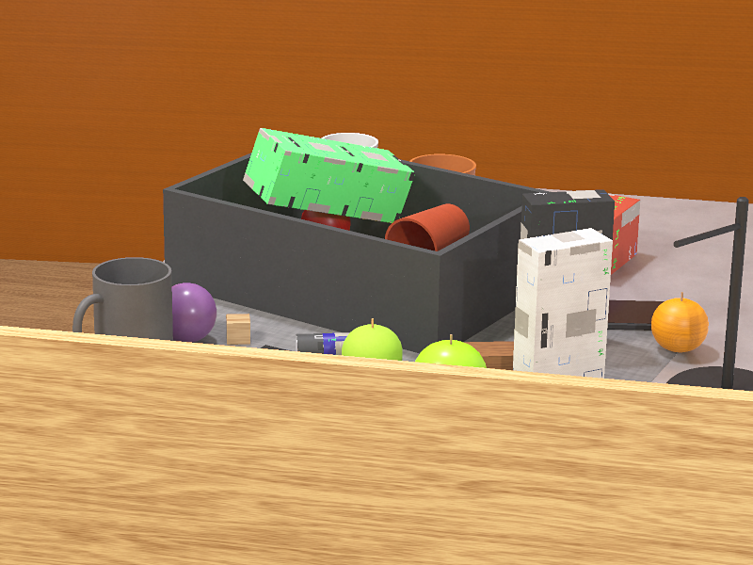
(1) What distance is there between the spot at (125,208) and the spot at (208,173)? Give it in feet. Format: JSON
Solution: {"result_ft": 8.4}
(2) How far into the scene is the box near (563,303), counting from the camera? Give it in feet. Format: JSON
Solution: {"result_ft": 7.0}
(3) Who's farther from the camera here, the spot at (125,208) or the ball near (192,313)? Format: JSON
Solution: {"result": "spot at (125,208)"}
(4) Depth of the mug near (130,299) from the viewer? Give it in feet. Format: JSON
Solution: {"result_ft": 7.1}
